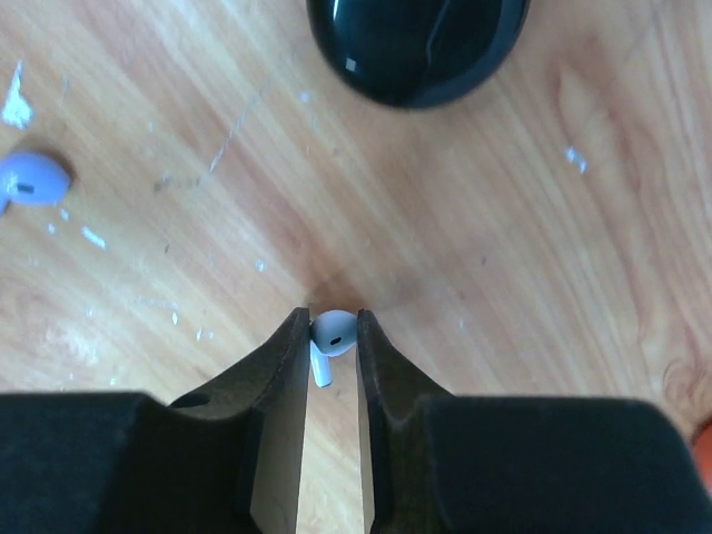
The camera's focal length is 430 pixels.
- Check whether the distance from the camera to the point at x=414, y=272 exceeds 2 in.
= Yes
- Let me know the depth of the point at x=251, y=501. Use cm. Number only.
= 6.2
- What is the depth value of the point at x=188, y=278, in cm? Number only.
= 14.8
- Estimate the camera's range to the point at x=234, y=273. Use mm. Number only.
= 146
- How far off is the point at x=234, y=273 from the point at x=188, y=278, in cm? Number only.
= 1.6
